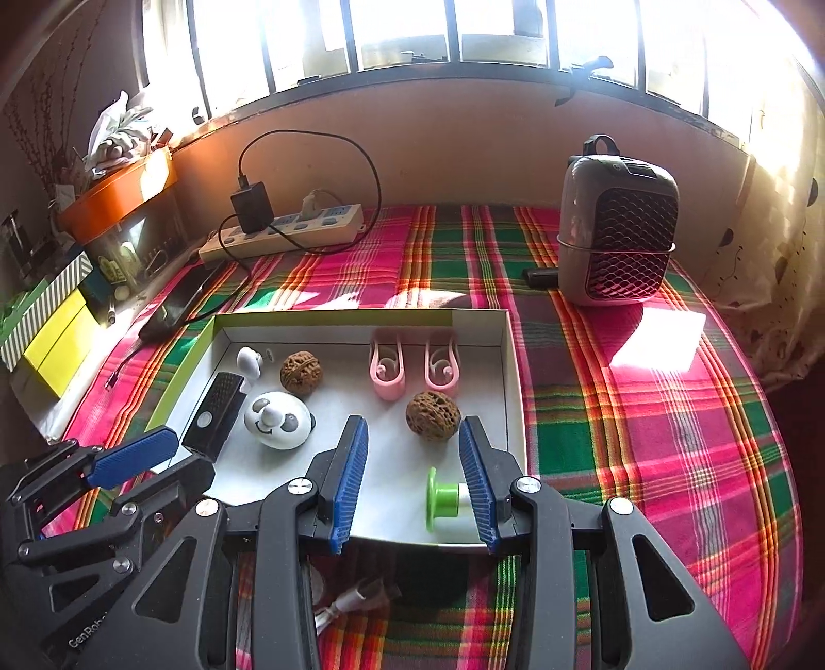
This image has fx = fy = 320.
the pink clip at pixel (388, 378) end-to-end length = 39 mm
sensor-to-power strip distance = 363 mm
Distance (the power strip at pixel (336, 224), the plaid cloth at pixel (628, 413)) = 361 mm
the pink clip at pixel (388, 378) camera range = 204 mm
